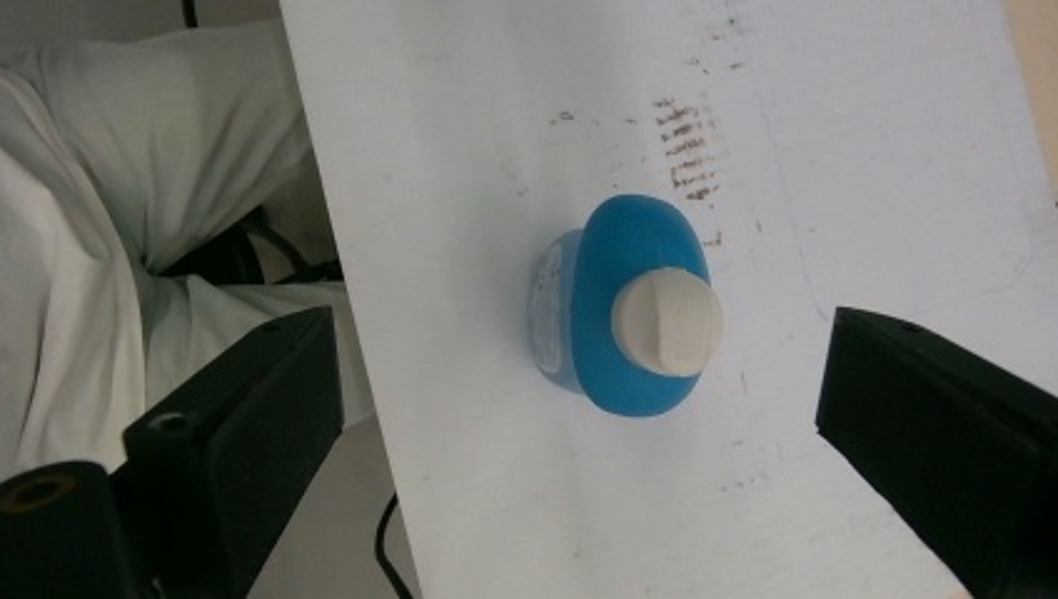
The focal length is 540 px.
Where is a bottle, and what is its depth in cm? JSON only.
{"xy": [627, 318], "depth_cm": 16.5}
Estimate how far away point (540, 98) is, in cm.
35.6
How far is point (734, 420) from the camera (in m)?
0.361
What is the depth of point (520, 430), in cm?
34.7
